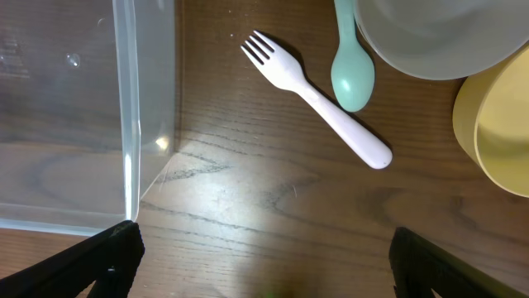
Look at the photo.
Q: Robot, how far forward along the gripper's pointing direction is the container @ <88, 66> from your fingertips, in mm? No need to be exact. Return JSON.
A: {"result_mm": 158}
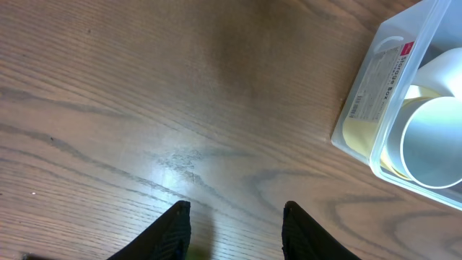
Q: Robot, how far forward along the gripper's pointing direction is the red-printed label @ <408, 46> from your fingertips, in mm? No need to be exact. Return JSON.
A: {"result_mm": 148}
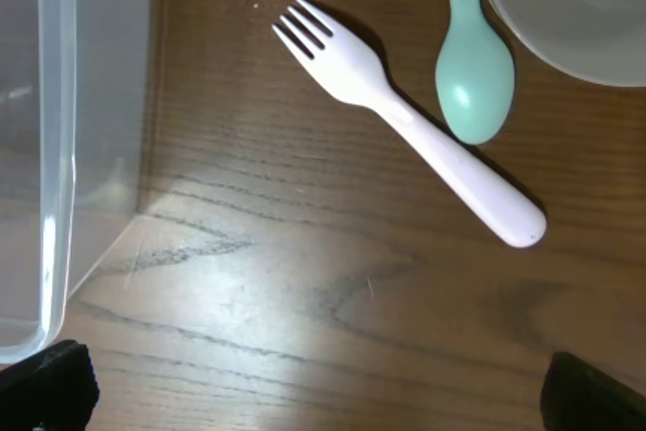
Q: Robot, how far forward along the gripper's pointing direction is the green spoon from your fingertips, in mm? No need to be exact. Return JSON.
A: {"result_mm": 142}
